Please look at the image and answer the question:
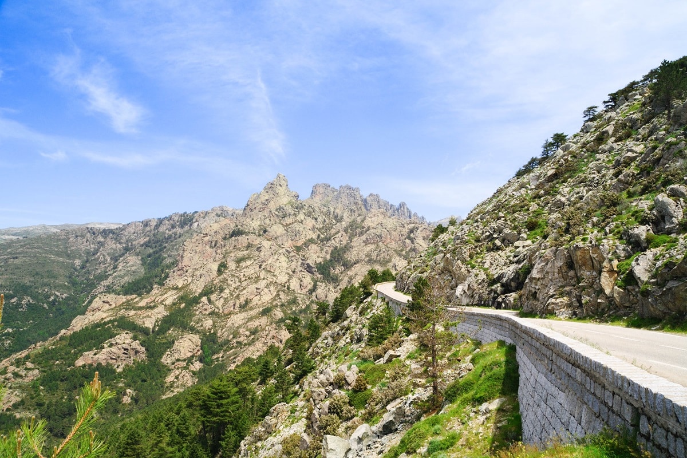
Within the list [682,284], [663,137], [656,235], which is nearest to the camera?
[682,284]

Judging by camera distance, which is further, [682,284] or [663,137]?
[663,137]

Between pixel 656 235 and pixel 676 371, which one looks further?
pixel 656 235

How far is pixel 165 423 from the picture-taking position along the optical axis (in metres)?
69.6

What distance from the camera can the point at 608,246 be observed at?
2634 centimetres

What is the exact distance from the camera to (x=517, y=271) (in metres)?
37.3

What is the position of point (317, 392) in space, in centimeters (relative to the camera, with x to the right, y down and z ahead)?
(-240, 1504, 3136)

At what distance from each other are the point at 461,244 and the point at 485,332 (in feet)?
106

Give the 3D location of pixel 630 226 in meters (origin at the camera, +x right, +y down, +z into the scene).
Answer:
(22.33, -0.20, 26.56)

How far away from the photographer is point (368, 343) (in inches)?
1558

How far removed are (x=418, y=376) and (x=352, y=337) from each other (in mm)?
26333

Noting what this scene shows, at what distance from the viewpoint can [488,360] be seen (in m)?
19.5

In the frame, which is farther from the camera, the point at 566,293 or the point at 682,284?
the point at 566,293

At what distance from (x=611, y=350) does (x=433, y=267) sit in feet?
151

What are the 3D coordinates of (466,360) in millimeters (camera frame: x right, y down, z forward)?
(8304, 8923, 23047)

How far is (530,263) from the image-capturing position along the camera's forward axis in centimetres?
3578

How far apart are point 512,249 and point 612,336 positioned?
28.7m

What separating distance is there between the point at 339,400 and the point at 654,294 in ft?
73.4

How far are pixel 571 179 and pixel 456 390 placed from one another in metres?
45.0

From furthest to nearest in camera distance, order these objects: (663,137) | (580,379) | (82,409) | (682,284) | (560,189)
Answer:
(560,189)
(663,137)
(682,284)
(580,379)
(82,409)

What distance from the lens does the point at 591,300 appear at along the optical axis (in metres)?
25.8

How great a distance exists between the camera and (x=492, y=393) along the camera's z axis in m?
16.6

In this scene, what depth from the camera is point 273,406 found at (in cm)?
4531
